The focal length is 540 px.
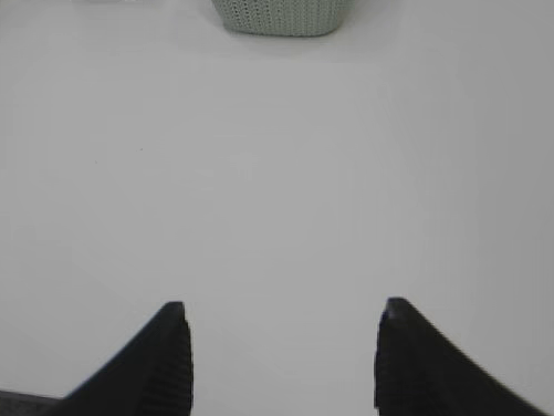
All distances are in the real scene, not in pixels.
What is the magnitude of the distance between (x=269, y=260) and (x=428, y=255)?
11.2 centimetres

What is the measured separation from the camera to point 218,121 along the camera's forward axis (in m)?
0.468

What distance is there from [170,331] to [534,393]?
292 mm

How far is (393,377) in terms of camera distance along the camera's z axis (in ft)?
0.342

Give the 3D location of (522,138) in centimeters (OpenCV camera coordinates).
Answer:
(19.8, -5.6, 43.6)

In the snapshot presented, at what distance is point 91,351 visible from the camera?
0.353 m

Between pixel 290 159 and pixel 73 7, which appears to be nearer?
pixel 290 159

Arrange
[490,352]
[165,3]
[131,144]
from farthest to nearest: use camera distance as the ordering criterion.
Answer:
1. [165,3]
2. [131,144]
3. [490,352]

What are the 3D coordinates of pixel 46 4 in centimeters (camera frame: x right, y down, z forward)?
(-24.5, -21.6, 58.5)

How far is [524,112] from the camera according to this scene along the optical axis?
17.82 inches

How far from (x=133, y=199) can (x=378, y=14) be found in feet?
1.011

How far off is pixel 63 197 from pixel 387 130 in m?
0.266

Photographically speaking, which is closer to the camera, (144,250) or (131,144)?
(144,250)

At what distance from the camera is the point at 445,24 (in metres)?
0.527

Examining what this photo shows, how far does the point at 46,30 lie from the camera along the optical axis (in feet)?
1.831

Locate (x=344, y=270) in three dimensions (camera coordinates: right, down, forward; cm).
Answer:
(4.7, 4.3, 37.6)

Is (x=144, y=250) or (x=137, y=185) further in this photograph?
(x=137, y=185)

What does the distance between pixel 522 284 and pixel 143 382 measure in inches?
13.13

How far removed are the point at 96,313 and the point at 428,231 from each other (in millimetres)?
237

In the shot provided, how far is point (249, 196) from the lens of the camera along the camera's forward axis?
41.9 centimetres

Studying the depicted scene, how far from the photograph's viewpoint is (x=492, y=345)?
0.339m

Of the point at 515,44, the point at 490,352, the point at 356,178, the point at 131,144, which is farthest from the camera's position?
the point at 515,44

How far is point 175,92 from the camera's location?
0.493m
